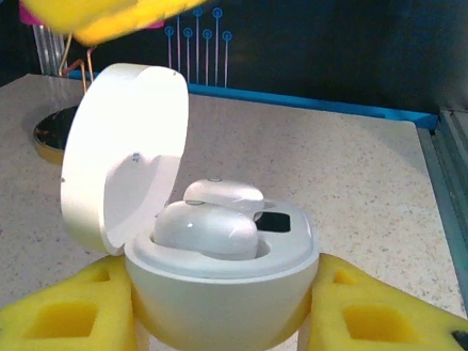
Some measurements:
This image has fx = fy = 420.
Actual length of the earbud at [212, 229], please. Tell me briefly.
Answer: That's around 0.021 meters.
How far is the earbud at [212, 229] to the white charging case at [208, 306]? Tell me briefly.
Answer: It's about 0.013 meters.
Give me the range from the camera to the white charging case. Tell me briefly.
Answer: 0.068 meters or so.
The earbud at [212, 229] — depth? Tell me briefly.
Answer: Estimated at 0.075 meters.
